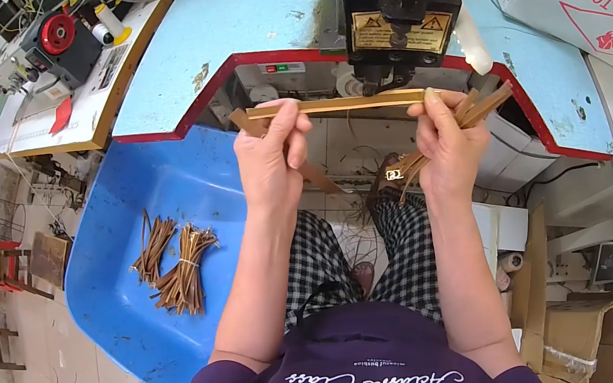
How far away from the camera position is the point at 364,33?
17.6cm

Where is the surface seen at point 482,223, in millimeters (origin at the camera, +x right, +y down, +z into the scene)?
(506, 92, 743)

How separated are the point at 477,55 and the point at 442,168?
119 millimetres

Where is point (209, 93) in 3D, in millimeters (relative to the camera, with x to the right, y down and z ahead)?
(-181, -179, 502)

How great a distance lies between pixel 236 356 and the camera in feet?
1.022

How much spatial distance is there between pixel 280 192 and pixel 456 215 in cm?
16.9

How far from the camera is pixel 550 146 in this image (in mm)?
364

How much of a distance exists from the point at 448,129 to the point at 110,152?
0.774 metres

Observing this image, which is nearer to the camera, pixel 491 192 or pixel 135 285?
pixel 135 285

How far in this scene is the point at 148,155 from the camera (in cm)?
74.4

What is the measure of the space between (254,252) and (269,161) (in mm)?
97

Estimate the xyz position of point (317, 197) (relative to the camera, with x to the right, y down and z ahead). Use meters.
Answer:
(0.044, 0.025, 1.177)

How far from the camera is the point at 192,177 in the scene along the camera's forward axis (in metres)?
0.751

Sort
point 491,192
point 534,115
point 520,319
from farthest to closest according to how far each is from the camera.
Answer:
point 491,192 → point 520,319 → point 534,115

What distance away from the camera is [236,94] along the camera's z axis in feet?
2.924

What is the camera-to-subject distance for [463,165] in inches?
9.45

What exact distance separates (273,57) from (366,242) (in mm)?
760

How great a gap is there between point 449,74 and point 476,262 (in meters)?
1.087

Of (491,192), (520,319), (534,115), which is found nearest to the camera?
(534,115)

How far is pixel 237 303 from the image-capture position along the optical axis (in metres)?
0.315

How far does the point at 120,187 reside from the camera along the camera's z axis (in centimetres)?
68.7

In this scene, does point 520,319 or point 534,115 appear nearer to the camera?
point 534,115
